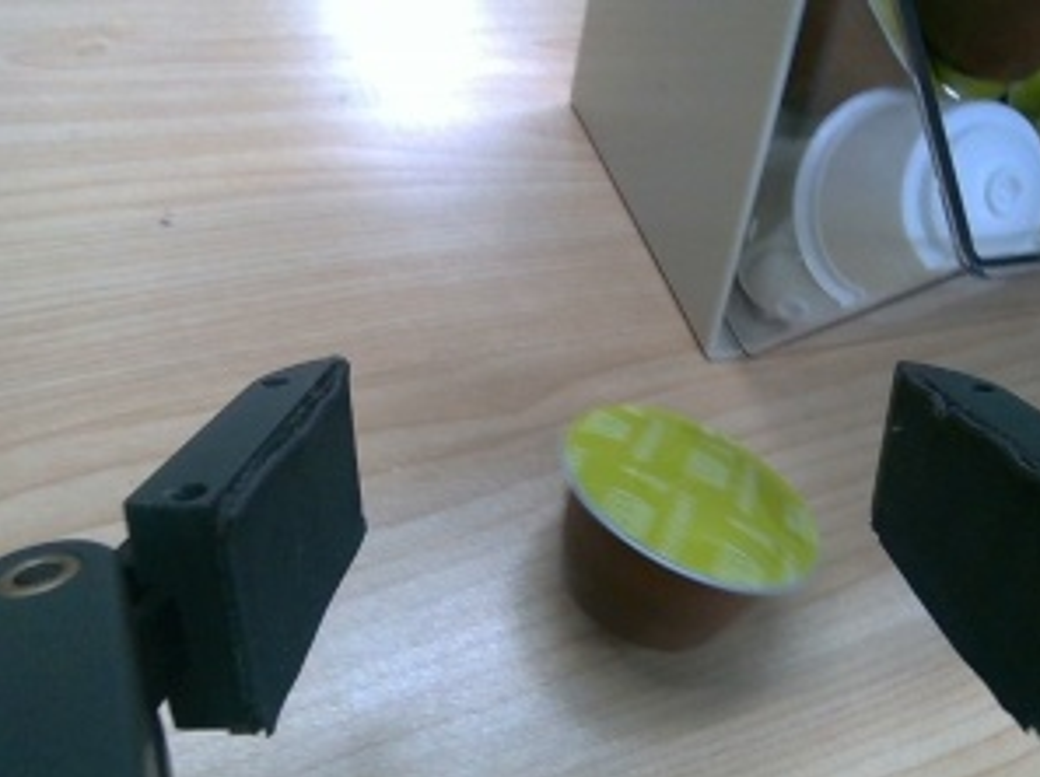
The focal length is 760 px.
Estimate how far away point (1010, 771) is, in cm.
16.1
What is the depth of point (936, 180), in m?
0.14
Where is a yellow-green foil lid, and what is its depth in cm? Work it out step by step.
Location: (670, 484)
Endpoints: (566, 437), (813, 561)
Size in pixels = √((813 − 566)² + (561 − 437)²) = 276 px
Physical size ≈ 5.0 cm
Distance = focal length × physical size / size in pixels = 760 × 5.0 / 276 = 13.8 cm
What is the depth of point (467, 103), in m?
0.27
